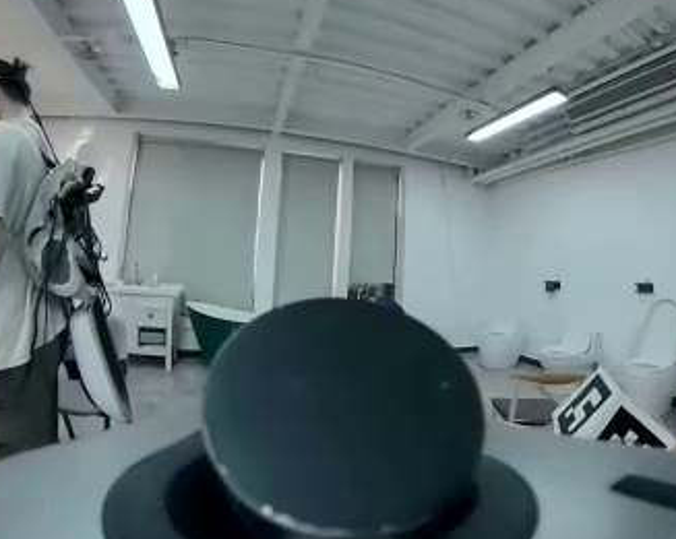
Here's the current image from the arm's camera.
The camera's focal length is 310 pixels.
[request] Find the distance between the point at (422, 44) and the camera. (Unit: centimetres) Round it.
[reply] 207 centimeters.
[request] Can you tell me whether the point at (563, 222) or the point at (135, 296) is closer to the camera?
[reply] the point at (135, 296)
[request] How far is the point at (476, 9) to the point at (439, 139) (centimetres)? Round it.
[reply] Around 215 centimeters.
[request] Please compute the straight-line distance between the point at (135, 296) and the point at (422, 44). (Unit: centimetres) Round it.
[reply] Close to 338 centimeters.
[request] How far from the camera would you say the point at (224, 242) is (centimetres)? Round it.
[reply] 349 centimeters.
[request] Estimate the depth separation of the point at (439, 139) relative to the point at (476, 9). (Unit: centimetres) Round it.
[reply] It's 212 centimeters farther away.
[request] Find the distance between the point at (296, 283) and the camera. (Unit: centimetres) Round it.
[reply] 377 centimeters, roughly.
